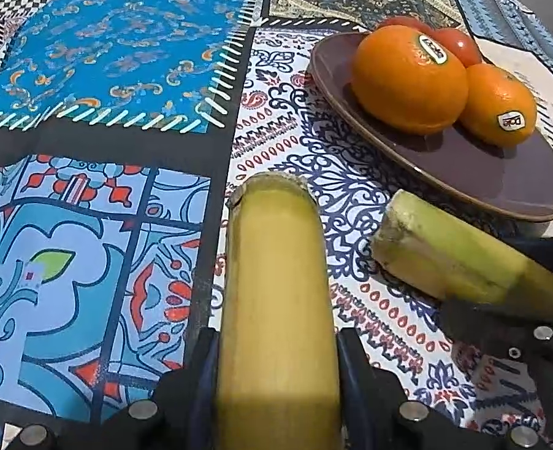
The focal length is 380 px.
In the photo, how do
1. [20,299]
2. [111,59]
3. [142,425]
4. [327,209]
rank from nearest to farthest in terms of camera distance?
[142,425], [20,299], [327,209], [111,59]

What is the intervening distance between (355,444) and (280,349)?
0.106 feet

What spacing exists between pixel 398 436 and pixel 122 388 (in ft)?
0.28

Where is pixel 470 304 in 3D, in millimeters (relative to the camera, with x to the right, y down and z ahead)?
(75, 30, 130)

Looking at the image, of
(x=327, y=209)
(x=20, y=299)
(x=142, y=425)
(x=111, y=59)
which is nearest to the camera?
(x=142, y=425)

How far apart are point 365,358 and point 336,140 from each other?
0.430ft

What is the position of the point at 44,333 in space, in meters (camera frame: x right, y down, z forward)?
(-0.080, 0.036, 0.108)

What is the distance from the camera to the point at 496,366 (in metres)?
0.13

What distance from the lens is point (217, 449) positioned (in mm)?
81

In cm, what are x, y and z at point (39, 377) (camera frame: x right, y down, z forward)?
(-7.9, 4.9, 9.9)

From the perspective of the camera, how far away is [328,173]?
183 mm

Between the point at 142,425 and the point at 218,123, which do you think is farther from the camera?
the point at 218,123

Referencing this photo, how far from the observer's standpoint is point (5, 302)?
0.11 meters

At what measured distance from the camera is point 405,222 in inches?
5.20

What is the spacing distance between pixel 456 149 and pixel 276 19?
0.633ft

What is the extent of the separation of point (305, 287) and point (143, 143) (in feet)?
0.38

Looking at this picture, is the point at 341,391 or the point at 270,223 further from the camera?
the point at 270,223

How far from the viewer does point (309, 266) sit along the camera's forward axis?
117mm

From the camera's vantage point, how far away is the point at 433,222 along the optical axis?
133mm

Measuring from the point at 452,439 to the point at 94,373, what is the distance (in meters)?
0.10

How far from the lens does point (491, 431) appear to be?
0.11 m

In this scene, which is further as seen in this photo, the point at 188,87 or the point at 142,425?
the point at 188,87

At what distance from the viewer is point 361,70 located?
0.18 metres
